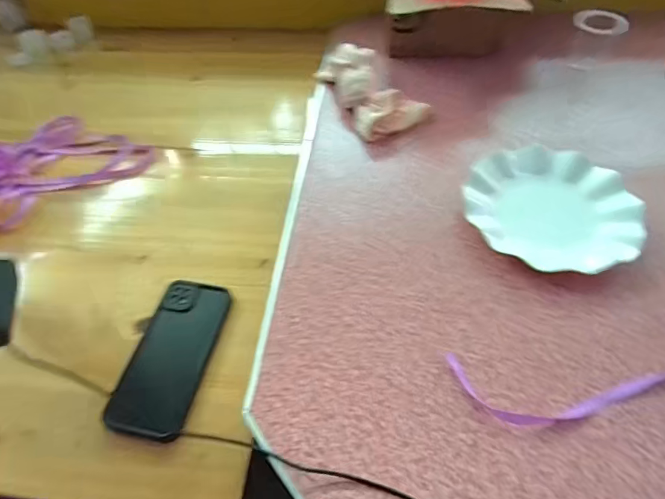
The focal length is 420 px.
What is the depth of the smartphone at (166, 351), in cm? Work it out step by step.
Opposite edges: (198, 283), (137, 436)
True span across the line of sight: about 17.2 cm
Span in the image = sqrt((198 - 137)^2 + (436 - 283)^2) = 165 px
Distance from the camera = focal length * true span / span in the image = 420 * 17.2 / 165 = 43.8 cm
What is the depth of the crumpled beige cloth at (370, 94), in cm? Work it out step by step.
Opposite edges: (326, 53), (405, 130)
True span across the line of sight: about 16.6 cm
Span in the image = sqrt((405 - 326)^2 + (130 - 53)^2) = 110 px
Distance from the camera = focal length * true span / span in the image = 420 * 16.6 / 110 = 63.4 cm
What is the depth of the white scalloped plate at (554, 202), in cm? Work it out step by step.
Opposite edges: (463, 209), (645, 209)
True span across the line of sight: about 21.0 cm
Span in the image = 645 - 463 = 182 px
Distance from the camera = focal length * true span / span in the image = 420 * 21.0 / 182 = 48.5 cm
